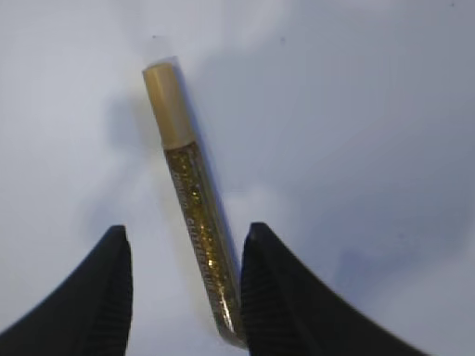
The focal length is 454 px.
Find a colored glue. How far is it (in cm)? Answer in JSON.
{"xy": [196, 206], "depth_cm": 18.1}
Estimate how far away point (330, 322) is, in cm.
7.4
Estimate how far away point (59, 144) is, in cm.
18.7
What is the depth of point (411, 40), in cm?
17.5
